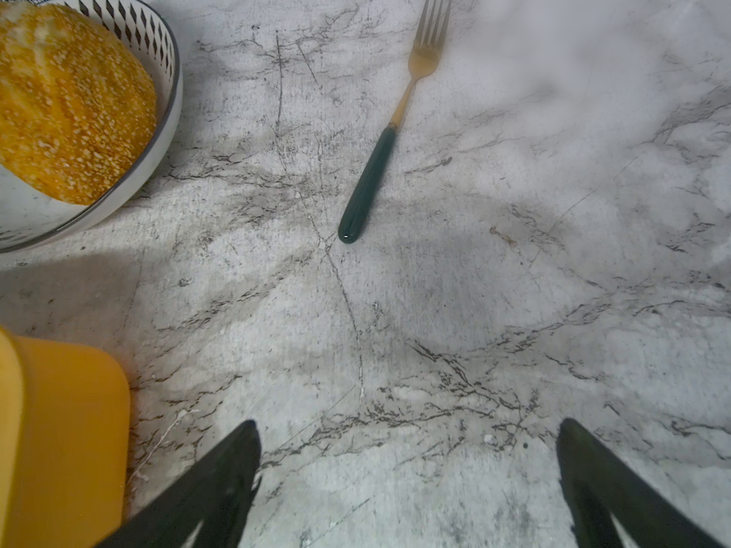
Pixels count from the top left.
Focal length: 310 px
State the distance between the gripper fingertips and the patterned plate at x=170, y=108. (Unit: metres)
0.244 m
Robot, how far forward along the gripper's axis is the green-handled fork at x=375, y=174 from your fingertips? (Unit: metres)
0.153 m
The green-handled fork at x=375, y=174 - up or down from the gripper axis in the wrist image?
up
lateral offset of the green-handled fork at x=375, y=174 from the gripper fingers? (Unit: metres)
0.025 m to the left
